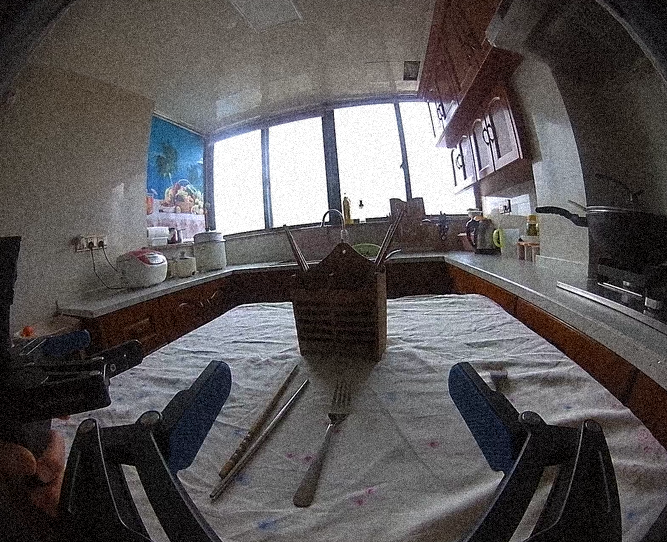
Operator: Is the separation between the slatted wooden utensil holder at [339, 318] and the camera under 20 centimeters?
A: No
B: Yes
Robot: A
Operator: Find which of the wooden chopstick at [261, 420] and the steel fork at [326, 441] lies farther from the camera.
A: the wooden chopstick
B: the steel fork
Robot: A
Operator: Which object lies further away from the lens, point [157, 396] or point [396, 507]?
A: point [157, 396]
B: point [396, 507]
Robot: A
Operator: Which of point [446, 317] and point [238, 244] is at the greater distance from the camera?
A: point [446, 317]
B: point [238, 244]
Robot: B
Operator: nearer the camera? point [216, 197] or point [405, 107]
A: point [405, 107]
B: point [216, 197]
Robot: A
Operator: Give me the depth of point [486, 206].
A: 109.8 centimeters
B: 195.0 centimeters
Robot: B
